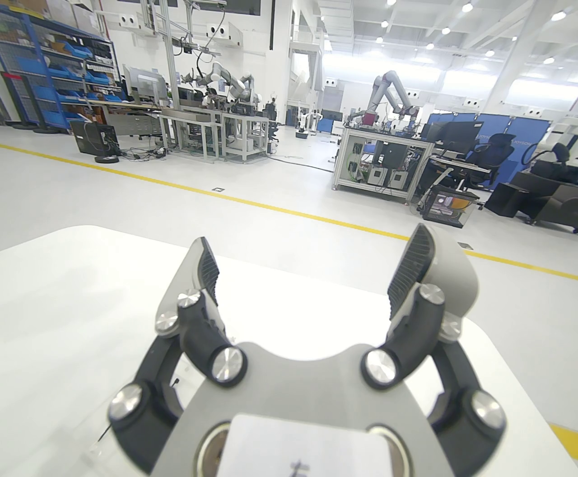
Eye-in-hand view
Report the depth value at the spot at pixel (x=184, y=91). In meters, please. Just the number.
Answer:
3.692
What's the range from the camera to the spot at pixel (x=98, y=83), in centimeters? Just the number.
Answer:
350.6
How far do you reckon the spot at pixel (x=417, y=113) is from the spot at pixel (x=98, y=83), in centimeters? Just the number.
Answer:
535.1
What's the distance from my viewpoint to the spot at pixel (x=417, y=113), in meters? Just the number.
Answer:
2.913
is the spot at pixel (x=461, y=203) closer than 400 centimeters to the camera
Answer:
Yes.
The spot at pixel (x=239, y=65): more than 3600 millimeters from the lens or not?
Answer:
Yes.
